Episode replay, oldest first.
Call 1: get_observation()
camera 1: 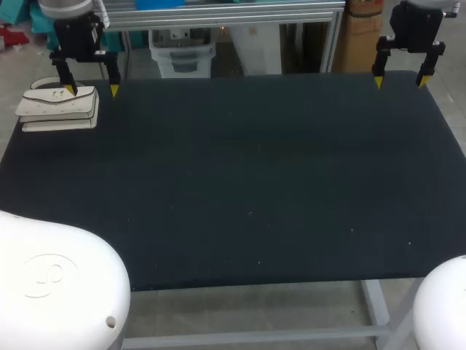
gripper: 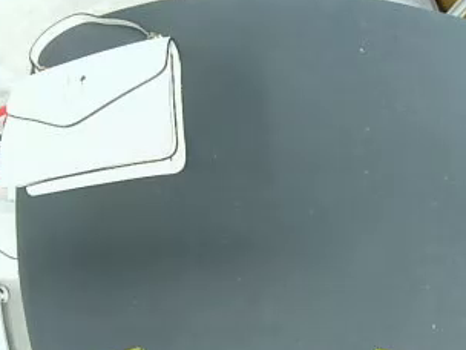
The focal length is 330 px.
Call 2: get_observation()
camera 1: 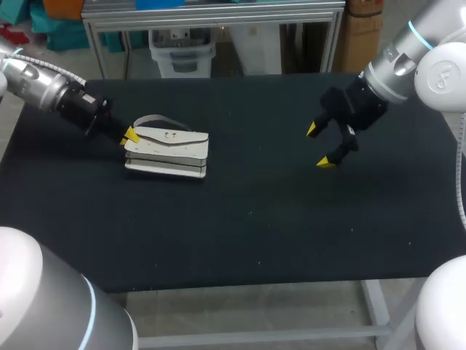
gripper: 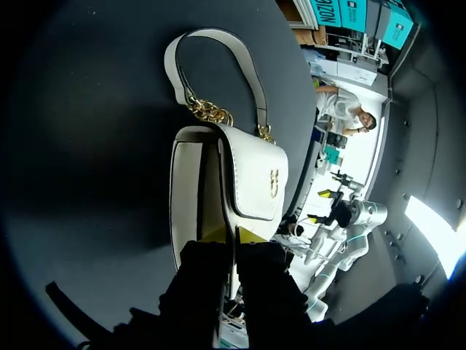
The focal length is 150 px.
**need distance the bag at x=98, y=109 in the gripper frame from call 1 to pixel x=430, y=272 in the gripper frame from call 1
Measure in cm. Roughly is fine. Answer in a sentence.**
Going straight from the bag at x=98, y=109 in the gripper frame from call 1 to pixel x=430, y=272 in the gripper frame from call 1 covers 37 cm.

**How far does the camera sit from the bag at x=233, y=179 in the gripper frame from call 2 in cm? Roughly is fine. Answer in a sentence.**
Seen from the camera, the bag at x=233, y=179 in the gripper frame from call 2 lies at a depth of 10 cm.

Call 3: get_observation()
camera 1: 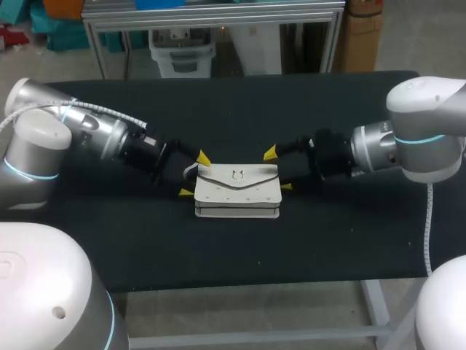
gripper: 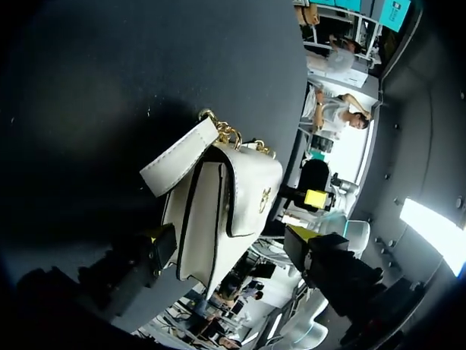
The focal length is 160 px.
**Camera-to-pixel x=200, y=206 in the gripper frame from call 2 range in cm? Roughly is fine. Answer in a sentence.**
The camera's distance to pixel x=200, y=206 in the gripper frame from call 2 comes out to 11 cm.

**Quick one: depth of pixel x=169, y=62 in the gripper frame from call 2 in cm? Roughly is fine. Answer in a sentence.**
From the lens, pixel x=169, y=62 in the gripper frame from call 2 is about 9 cm away.

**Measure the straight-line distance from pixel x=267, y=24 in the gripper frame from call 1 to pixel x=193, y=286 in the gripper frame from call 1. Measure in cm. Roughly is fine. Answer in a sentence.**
The distance separating pixel x=267, y=24 in the gripper frame from call 1 and pixel x=193, y=286 in the gripper frame from call 1 is roughly 31 cm.

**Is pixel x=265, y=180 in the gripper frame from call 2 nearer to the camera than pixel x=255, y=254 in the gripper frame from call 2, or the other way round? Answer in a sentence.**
Between pixel x=265, y=180 in the gripper frame from call 2 and pixel x=255, y=254 in the gripper frame from call 2, the nearer to the camera turns out to be pixel x=255, y=254 in the gripper frame from call 2.

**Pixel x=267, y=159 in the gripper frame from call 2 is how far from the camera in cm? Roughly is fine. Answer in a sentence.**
The camera depth at pixel x=267, y=159 in the gripper frame from call 2 is 14 cm.

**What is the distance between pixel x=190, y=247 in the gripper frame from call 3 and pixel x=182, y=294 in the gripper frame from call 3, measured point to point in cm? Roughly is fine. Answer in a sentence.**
The distance of pixel x=190, y=247 in the gripper frame from call 3 from pixel x=182, y=294 in the gripper frame from call 3 is about 20 cm.

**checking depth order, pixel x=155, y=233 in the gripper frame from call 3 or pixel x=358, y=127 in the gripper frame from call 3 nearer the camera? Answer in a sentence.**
Weighing pixel x=155, y=233 in the gripper frame from call 3 against pixel x=358, y=127 in the gripper frame from call 3 for camera distance, the nearer is pixel x=155, y=233 in the gripper frame from call 3.

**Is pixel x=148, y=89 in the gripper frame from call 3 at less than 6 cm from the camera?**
no

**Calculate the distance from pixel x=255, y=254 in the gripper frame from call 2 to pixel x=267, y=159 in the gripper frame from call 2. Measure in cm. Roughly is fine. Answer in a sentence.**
The distance separating pixel x=255, y=254 in the gripper frame from call 2 and pixel x=267, y=159 in the gripper frame from call 2 is roughly 9 cm.

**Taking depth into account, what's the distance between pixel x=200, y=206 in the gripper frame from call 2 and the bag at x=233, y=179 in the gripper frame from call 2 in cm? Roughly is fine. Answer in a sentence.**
Going straight from pixel x=200, y=206 in the gripper frame from call 2 to the bag at x=233, y=179 in the gripper frame from call 2 covers 3 cm.

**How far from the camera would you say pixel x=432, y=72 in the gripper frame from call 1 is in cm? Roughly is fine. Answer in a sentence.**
From where the picture was taken, pixel x=432, y=72 in the gripper frame from call 1 is about 33 cm away.

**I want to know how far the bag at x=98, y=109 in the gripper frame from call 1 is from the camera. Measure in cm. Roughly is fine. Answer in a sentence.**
Seen from the camera, the bag at x=98, y=109 in the gripper frame from call 1 lies at a depth of 28 cm.

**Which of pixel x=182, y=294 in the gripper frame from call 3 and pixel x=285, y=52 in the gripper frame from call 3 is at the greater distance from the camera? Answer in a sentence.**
For pixel x=182, y=294 in the gripper frame from call 3 versus pixel x=285, y=52 in the gripper frame from call 3, the deeper object is pixel x=285, y=52 in the gripper frame from call 3.

